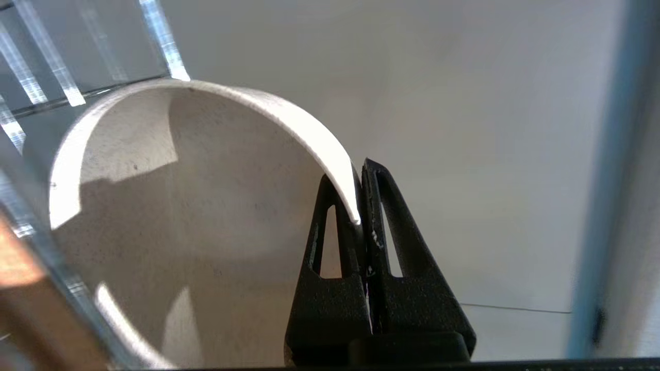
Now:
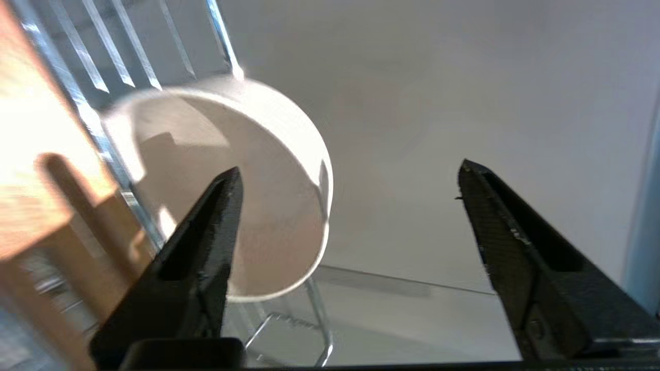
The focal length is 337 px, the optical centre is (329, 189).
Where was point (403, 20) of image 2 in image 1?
[374, 19]
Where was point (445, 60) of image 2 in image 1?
[417, 62]
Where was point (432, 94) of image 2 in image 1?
[403, 98]
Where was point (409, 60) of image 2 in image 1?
[379, 61]
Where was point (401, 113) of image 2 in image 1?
[371, 118]
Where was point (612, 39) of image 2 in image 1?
[580, 45]
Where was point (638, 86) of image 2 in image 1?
[602, 92]
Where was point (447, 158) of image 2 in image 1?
[418, 165]
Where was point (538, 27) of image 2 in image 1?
[511, 30]
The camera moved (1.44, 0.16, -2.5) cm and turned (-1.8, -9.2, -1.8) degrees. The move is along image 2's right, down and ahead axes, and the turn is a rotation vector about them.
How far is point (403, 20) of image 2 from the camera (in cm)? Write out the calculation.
In image 1: (374, 19)
Lens distortion: small
Without the rotation = (374, 19) rotated by (1.8, 9.2, 1.8) degrees = (438, 1)
Disparity in x = 438 - 403 = 35 px
Pixels from centre = 438 - 329 = 109 px
Depth = (focal length * move right - pixels from centre * move ahead) / disparity = (337 * 1.44 - 109 * (-2.5)) / 35 = (485.28 - (-272.5)) / 35 = 757.78 / 35 = 21.7 cm
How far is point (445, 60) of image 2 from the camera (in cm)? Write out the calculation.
In image 1: (417, 62)
Lens distortion: small
Without the rotation = (417, 62) rotated by (1.8, 9.2, 1.8) degrees = (484, 46)
Disparity in x = 484 - 445 = 39 px
Pixels from centre = 484 - 329 = 155 px
Depth = (focal length * move right - pixels from centre * move ahead) / disparity = (337 * 1.44 - 155 * (-2.5)) / 39 = (485.28 - (-387.5)) / 39 = 872.78 / 39 = 22.4 cm
